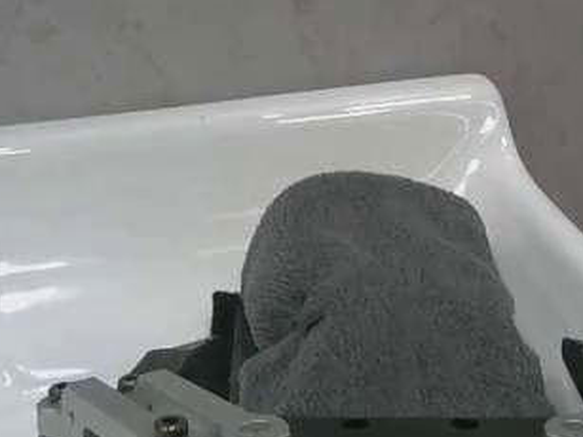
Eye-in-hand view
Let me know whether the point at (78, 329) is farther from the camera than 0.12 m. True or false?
True.
